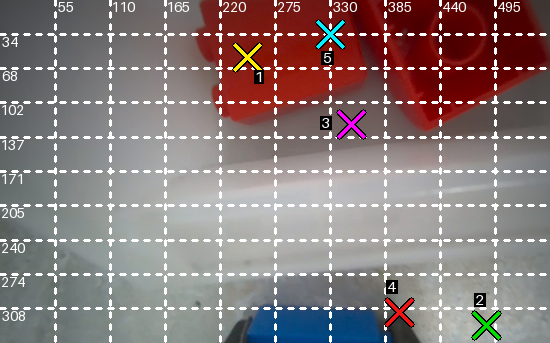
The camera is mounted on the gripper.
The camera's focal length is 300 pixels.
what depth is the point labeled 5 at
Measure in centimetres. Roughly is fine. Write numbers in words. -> Seven centimetres
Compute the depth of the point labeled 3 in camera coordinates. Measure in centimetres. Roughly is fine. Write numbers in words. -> Nine centimetres
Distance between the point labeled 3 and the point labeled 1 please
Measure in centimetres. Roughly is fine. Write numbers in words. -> Four centimetres
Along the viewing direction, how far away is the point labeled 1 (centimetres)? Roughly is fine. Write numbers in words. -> Eight centimetres
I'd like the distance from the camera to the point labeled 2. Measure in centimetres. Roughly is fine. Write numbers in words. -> Nine centimetres
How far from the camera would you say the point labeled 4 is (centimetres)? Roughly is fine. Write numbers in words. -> Nine centimetres
